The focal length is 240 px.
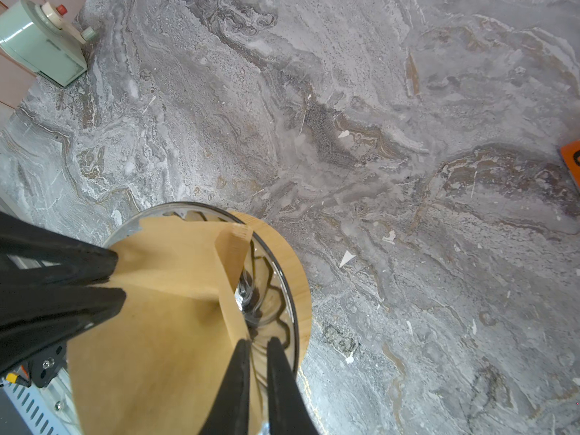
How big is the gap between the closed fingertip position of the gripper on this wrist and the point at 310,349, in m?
0.190

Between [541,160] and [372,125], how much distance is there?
0.157 metres

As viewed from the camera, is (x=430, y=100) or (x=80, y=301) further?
(x=430, y=100)

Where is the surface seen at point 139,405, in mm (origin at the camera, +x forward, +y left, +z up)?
(106, 70, -82)

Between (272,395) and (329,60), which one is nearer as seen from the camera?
(272,395)

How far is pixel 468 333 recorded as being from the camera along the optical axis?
25.5 centimetres

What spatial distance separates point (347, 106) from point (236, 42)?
6.88 inches

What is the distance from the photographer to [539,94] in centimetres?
27.8

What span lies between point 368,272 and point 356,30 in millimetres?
271

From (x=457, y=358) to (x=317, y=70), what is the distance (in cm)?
32.3

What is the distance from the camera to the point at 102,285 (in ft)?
0.354

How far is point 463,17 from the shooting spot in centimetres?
29.6

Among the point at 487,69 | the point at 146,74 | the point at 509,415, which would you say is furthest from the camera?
the point at 146,74

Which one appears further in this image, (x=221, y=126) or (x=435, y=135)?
(x=221, y=126)

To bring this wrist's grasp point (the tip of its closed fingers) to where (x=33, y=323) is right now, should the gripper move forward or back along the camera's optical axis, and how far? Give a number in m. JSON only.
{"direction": "back", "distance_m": 0.025}

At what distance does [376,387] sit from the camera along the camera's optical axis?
0.833 feet

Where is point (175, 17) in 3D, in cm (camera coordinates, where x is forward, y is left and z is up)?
(33.8, 17.2, 28.0)

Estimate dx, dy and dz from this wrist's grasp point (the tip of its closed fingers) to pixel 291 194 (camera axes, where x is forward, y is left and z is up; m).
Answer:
(0.193, -0.014, 0.074)

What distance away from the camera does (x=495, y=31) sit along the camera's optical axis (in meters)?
0.291

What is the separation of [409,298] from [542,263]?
118mm

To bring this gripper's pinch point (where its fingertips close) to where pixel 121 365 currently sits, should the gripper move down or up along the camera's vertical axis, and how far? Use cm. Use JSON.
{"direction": "down", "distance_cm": 1.8}

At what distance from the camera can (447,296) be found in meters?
0.260

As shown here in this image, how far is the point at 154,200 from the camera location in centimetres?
30.1

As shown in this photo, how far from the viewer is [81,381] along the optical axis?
9.8cm

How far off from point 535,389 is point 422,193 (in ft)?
0.601

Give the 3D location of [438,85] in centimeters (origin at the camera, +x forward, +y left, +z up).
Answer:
(28.9, -16.0, 13.6)

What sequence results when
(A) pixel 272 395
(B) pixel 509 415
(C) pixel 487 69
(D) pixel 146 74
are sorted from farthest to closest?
(D) pixel 146 74 → (C) pixel 487 69 → (B) pixel 509 415 → (A) pixel 272 395
